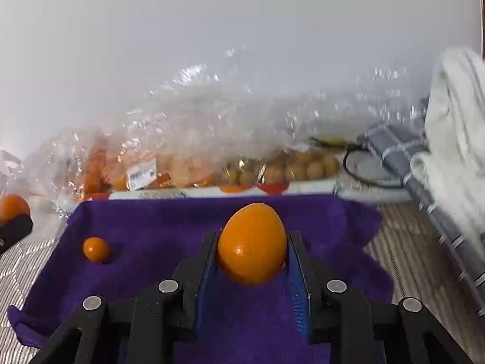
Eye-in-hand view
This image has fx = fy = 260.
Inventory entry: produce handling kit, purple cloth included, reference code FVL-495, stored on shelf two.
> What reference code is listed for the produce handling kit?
FVL-495
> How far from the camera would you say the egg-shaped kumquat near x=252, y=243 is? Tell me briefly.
10.0 cm, roughly.
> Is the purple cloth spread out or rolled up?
The purple cloth is spread out over the surface.
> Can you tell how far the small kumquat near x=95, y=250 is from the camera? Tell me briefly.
The depth is 24.5 cm.
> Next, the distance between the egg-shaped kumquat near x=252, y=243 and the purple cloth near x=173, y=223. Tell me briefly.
Around 21.1 cm, point to point.
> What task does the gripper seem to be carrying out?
Picking up or placing a small orange fruit
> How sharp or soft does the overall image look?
Somewhat soft and grainy
